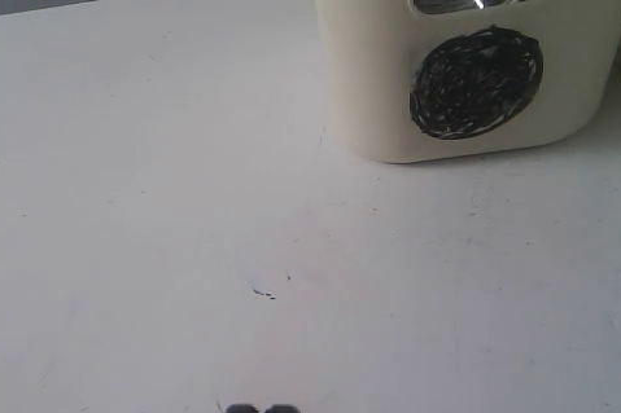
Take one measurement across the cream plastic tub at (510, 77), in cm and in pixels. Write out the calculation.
Real size ≈ 14.5 cm
Edge pixels: (331, 80), (606, 80)
Size in pixels = 606 - 331 = 275 px
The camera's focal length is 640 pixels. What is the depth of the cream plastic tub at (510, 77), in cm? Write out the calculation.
Depth = focal length × real size / size in pixels = 640 × 14.5 / 275 = 33.7 cm
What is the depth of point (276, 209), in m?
0.367
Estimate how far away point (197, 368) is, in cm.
29.2
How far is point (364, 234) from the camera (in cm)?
34.0
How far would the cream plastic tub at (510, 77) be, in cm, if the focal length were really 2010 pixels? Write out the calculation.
Depth = focal length × real size / size in pixels = 2010 × 14.5 / 275 = 106.0 cm
